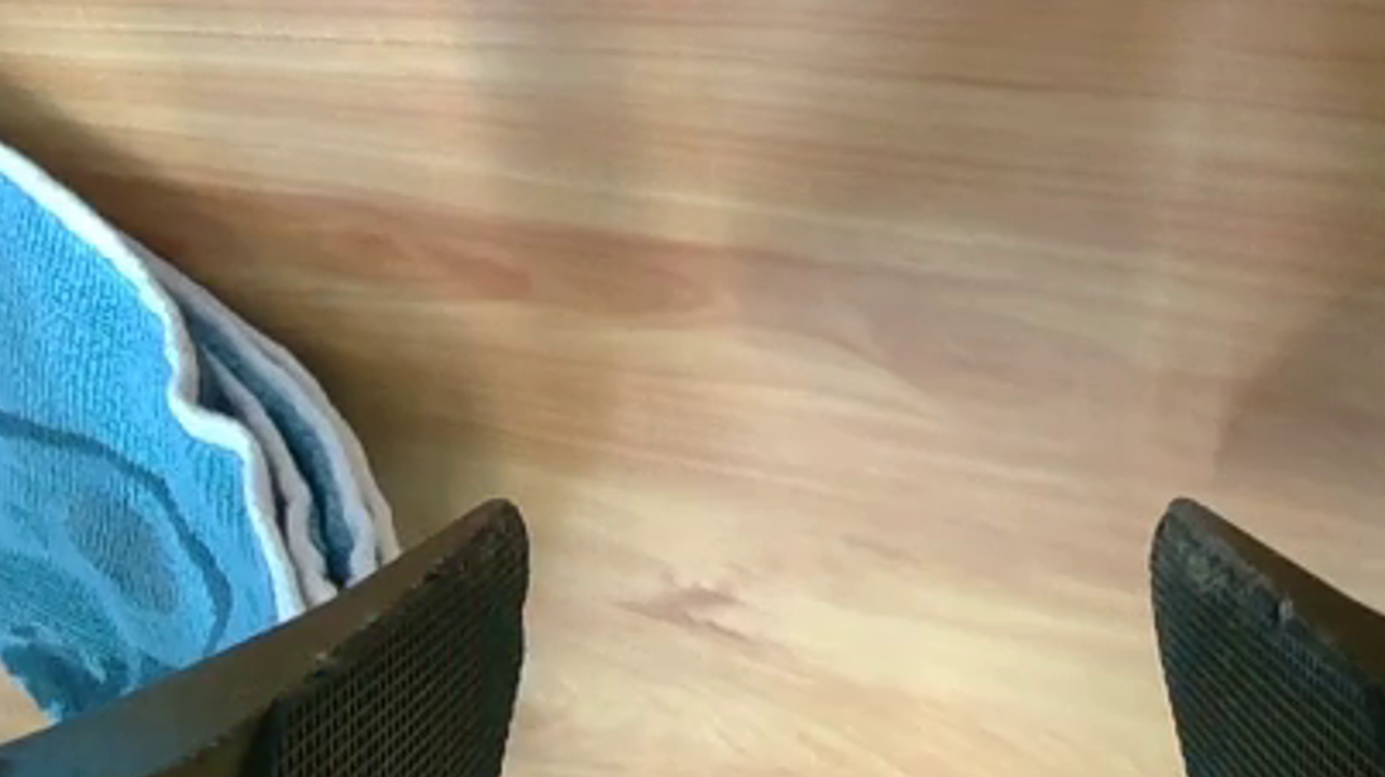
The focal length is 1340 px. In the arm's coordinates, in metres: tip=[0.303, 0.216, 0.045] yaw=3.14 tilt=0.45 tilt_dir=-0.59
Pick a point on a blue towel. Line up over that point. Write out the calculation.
Blue towel: pixel (36, 452)
Going straight down, the gripper lands at: (923, 404)
Offset right in the image ≈ -0.156 m
Offset up in the image ≈ -0.041 m
Image right, in the arm's axes = (cos(yaw), sin(yaw)) = (cos(3.14), sin(3.14)) = (-1.000, 0.002)
Image up, in the arm's axes = (-sin(yaw), cos(yaw)) = (-0.002, -1.000)
Move = offset right * image right + offset up * image up = -0.156 * (-1.000, 0.002) + (-0.041) * (-0.002, -1.000) = (0.156, 0.041) m
Target = tip + move = (0.303, 0.216) + (0.156, 0.041) = (0.459, 0.257) m
Length of the move = sqrt(0.156^2 + 0.041^2) = 0.161 m
Lined up to begin with (within 0.02 m)? 0.161 >= 0.02, so no
